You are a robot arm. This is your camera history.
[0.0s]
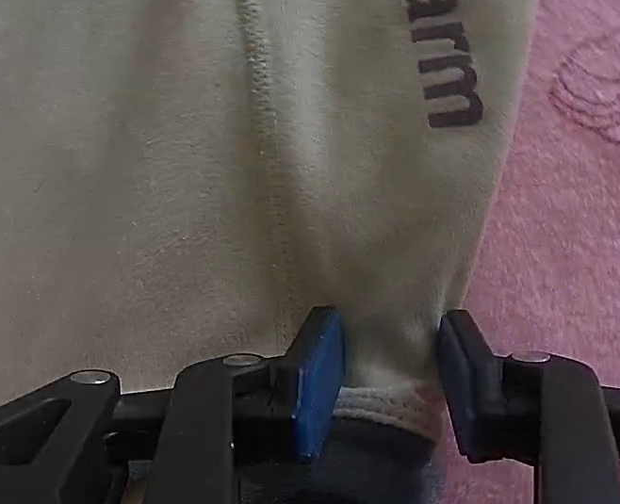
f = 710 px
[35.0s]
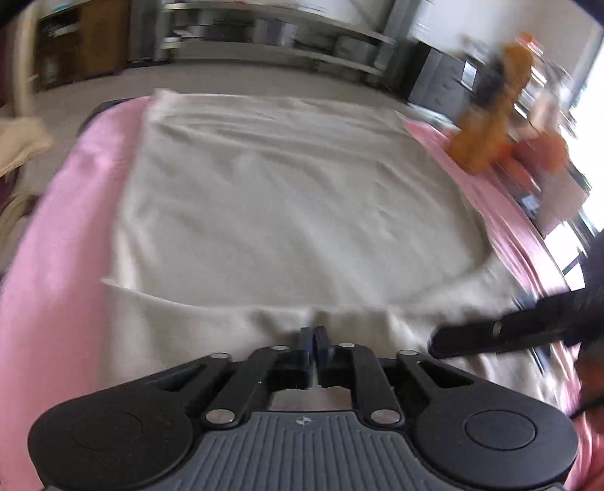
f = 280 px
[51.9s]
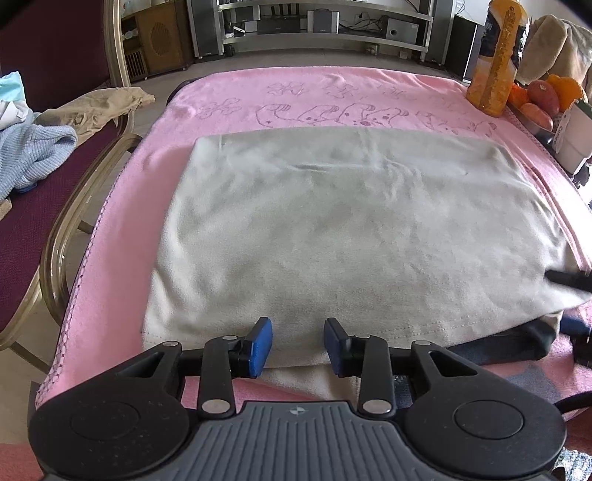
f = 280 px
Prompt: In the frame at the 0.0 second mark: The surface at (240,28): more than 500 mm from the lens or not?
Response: no

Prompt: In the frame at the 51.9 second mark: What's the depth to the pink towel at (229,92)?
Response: Depth: 383 mm.

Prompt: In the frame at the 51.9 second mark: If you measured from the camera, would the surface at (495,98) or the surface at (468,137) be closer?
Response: The surface at (468,137), I think.

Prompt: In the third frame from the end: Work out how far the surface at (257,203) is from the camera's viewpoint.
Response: Roughly 173 mm from the viewpoint.

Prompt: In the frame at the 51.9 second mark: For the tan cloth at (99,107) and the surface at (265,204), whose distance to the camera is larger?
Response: The tan cloth at (99,107), I'd say.

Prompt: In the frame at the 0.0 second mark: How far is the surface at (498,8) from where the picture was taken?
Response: 179 mm from the camera.

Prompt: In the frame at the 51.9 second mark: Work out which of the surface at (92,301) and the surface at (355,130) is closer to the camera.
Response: The surface at (92,301) is closest.

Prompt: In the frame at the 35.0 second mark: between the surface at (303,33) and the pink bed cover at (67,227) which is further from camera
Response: It's the surface at (303,33).

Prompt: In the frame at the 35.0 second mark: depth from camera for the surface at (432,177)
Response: The depth is 368 mm.

